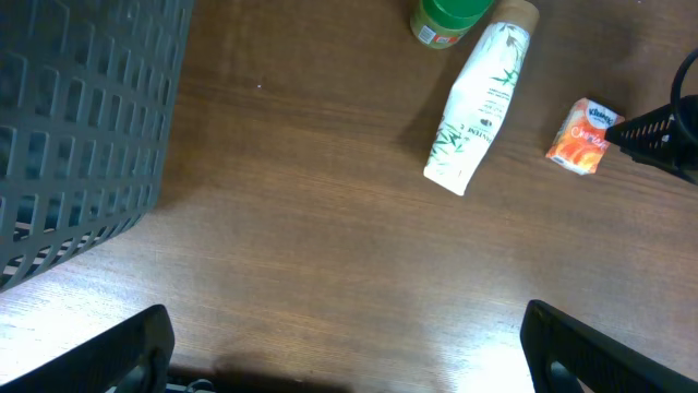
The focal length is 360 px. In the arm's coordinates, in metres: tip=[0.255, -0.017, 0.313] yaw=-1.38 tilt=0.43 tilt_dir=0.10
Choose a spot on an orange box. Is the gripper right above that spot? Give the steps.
Orange box: at (580, 145)
Going straight down, the gripper lands at: (337, 218)
Error right in the picture ≈ 0.276 m
Error up in the picture ≈ 0.088 m
Picture right, in the arm's axes = (cos(yaw), sin(yaw)) = (cos(-1.38), sin(-1.38)) = (0.190, -0.982)
Picture up, in the arm's axes = (-sin(yaw), cos(yaw)) = (0.982, 0.190)
Move = error right × picture right + error up × picture up = 0.276 × (0.190, -0.982) + 0.088 × (0.982, 0.190) = (0.139, -0.254) m
Target = tip + move = (0.255, -0.017) + (0.139, -0.254) = (0.394, -0.271) m
Length of the move = √(0.139² + (-0.254)²) = 0.290 m
Lined up (within 0.02 m)? 0.290 ≥ 0.02, so no
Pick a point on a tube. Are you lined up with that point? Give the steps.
Tube: at (488, 78)
Going straight down, the gripper lands at: (337, 218)
Error right in the picture ≈ 0.162 m
Error up in the picture ≈ 0.158 m
Picture right, in the arm's axes = (cos(yaw), sin(yaw)) = (cos(-1.38), sin(-1.38)) = (0.190, -0.982)
Picture up, in the arm's axes = (-sin(yaw), cos(yaw)) = (0.982, 0.190)
Move = error right × picture right + error up × picture up = 0.162 × (0.190, -0.982) + 0.158 × (0.982, 0.190) = (0.186, -0.129) m
Target = tip + move = (0.255, -0.017) + (0.186, -0.129) = (0.441, -0.146) m
Length of the move = √(0.186² + (-0.129)²) = 0.226 m
Lined up (within 0.02 m)? 0.226 ≥ 0.02, so no
